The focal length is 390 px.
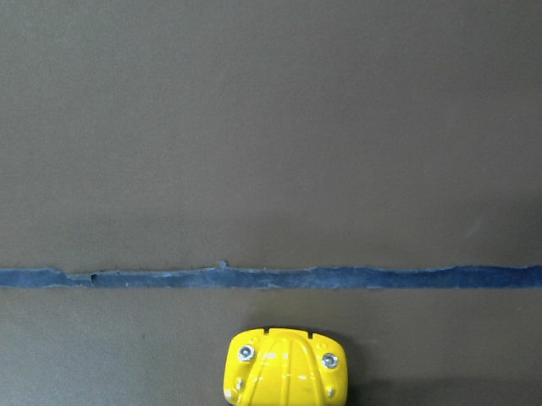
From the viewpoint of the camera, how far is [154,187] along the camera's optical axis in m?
0.15

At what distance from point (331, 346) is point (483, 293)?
0.06m

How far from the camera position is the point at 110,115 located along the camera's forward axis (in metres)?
0.14

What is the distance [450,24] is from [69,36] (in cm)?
13.1

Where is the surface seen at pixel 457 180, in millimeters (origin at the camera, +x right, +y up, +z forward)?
(68, 9, 144)

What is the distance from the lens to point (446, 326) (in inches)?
6.28

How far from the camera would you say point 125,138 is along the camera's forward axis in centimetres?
14.7

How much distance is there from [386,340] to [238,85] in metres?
0.12

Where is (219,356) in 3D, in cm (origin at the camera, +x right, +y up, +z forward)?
(-2.2, -6.5, 17.0)

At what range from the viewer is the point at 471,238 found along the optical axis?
5.87 inches

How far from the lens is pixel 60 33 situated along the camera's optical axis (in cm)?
13.9

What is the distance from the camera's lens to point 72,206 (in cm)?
15.6

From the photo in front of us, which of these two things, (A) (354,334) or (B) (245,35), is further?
(A) (354,334)

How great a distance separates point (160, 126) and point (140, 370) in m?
0.11

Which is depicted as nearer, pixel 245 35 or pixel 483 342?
pixel 245 35

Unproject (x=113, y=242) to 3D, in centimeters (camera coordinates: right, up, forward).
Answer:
(-6.4, -1.5, 15.9)

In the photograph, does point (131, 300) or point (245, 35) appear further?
point (131, 300)

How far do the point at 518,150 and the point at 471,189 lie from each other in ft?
0.07

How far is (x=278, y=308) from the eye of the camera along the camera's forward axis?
16.2 centimetres

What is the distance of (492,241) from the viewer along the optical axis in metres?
0.15
